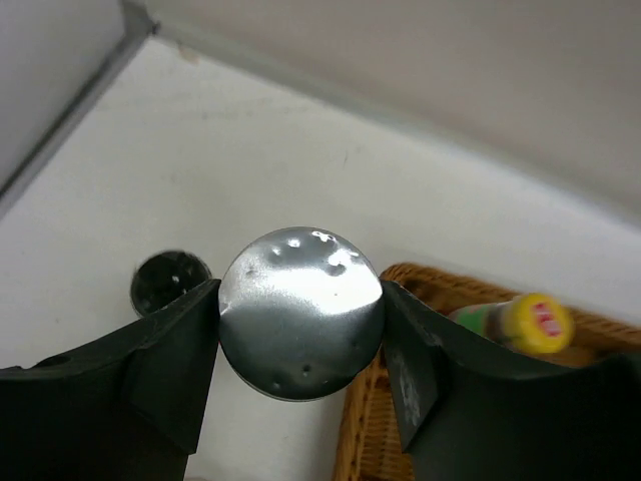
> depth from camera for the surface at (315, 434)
0.355 meters
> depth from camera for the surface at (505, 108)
0.447 meters
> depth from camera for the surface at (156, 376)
0.089 meters
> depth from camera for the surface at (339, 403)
0.368 meters
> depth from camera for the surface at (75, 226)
0.392 meters
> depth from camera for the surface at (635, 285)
0.466 meters
